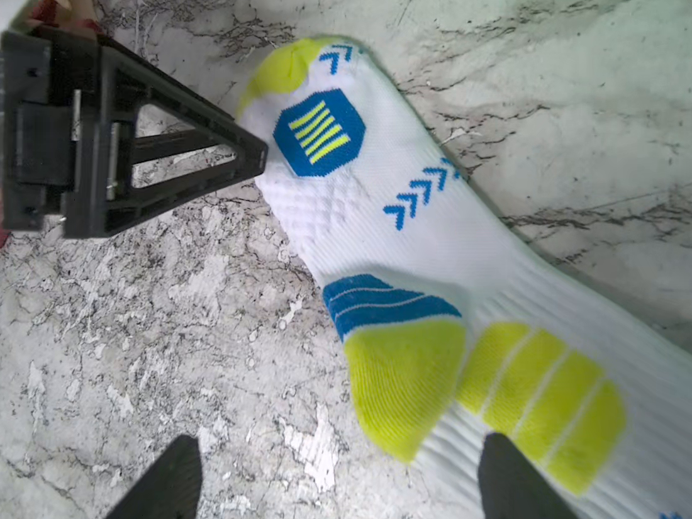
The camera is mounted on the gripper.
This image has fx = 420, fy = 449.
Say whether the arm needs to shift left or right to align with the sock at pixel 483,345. right
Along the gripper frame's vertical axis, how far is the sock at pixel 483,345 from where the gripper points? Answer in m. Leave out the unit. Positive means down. 0.033
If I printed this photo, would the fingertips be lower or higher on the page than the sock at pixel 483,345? lower
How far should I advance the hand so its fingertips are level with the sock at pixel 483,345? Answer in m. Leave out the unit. 0.074
